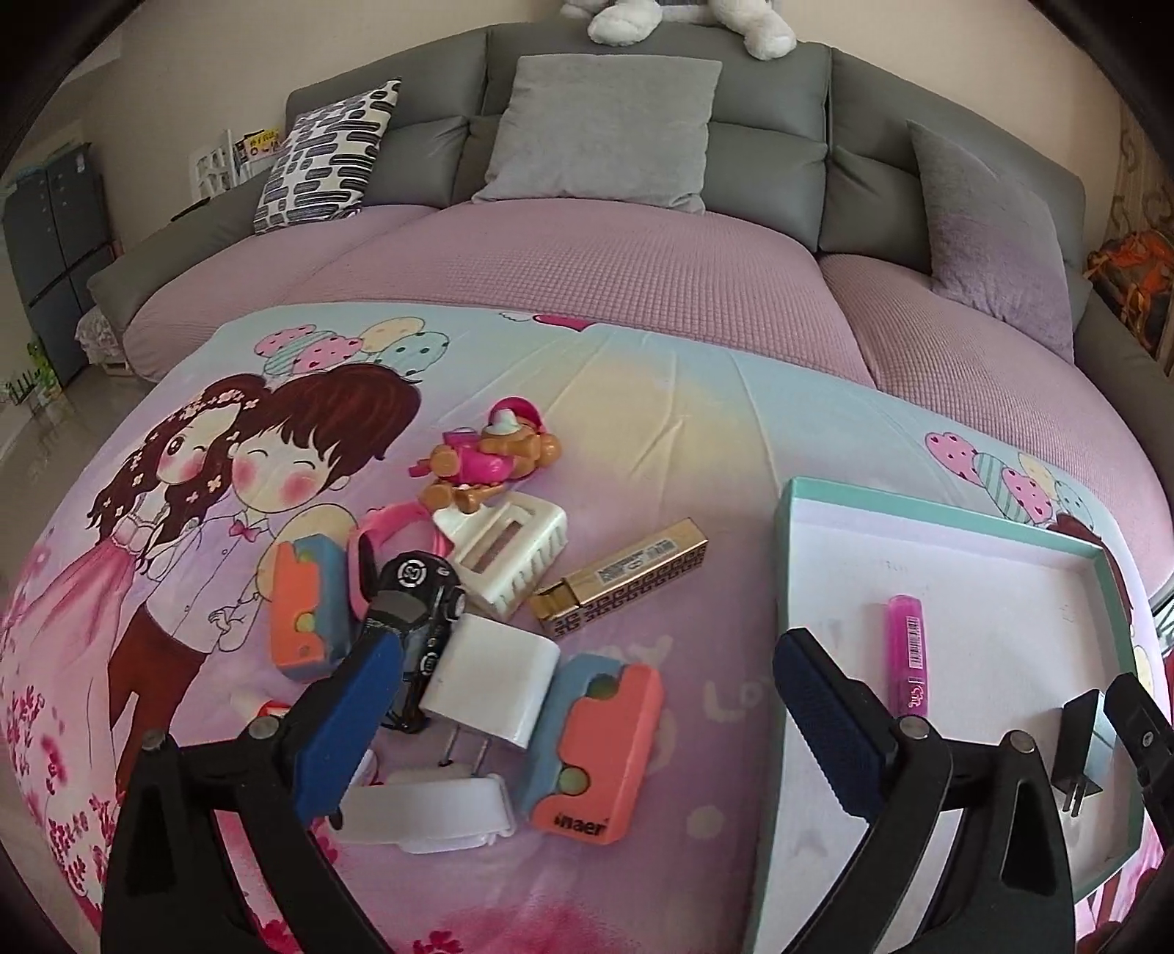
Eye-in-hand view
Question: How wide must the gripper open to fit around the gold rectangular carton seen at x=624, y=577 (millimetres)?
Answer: 21 mm

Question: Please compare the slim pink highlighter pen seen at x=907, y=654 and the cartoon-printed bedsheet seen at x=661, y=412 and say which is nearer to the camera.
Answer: the slim pink highlighter pen

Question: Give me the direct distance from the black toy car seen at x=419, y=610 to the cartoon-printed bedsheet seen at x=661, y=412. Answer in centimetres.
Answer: 18.7 cm

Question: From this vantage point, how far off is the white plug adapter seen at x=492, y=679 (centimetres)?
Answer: 15.1 cm

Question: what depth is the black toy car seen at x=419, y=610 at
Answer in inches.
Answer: 6.2 in

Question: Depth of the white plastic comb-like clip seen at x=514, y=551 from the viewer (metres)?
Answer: 0.180 m

